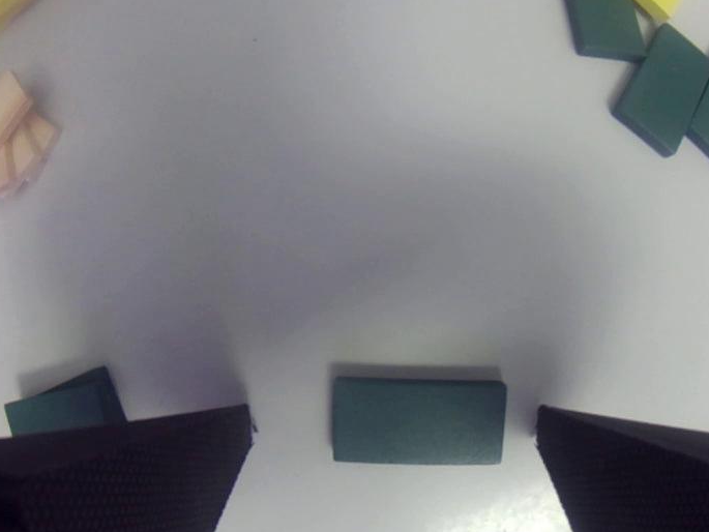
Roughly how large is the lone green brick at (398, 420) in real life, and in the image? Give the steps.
Real size ≈ 4.3 cm
Opposite edges: (331, 419), (504, 424)
Apparent size = √((504 - 331)² + (424 - 419)²) = 173 px
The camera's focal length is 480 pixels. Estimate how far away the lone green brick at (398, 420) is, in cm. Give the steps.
Distance = focal length · real size / apparent size = 480 · 4.3 / 173 = 11.9 cm
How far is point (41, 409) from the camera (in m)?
0.104
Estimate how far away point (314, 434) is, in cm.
11.7
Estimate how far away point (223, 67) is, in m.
0.115
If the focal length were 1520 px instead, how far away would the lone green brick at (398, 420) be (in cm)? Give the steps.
Distance = focal length · real size / apparent size = 1520 · 4.3 / 173 = 37.8 cm
